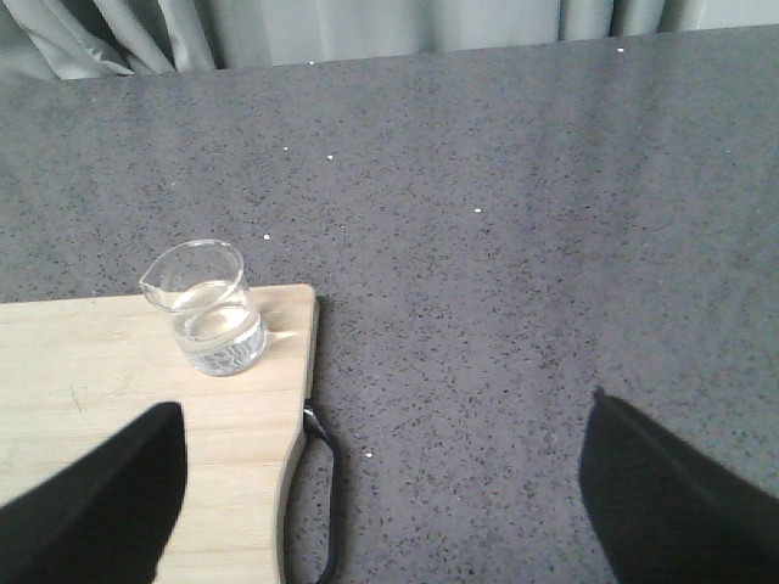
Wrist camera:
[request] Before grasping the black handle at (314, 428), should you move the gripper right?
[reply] Nope.
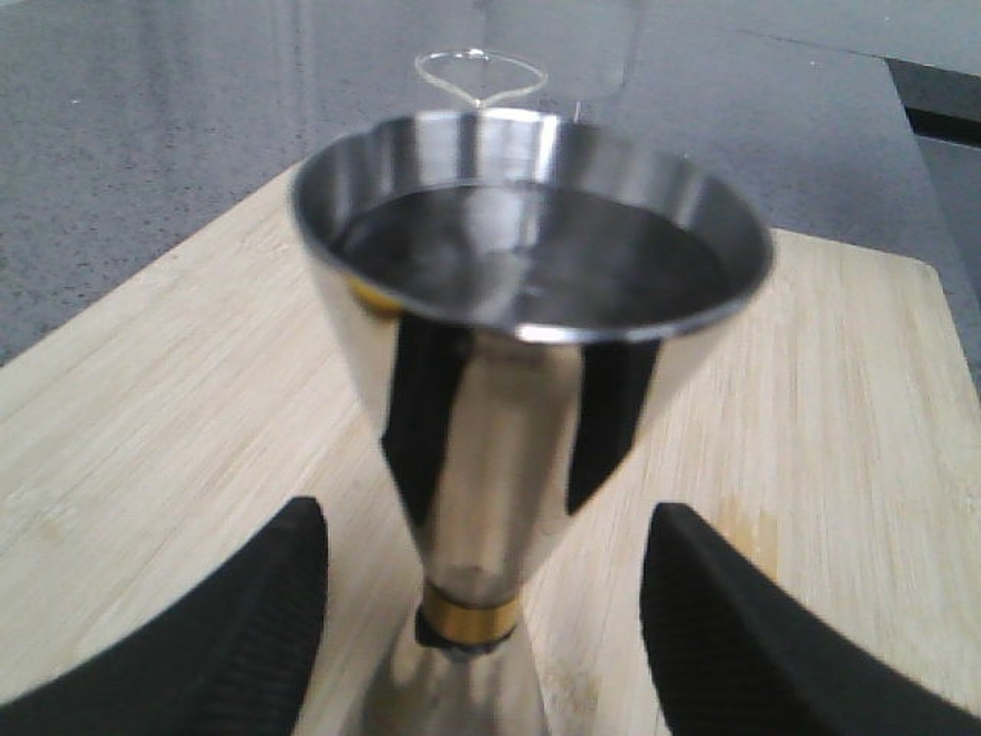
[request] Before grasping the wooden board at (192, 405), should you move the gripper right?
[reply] Nope.
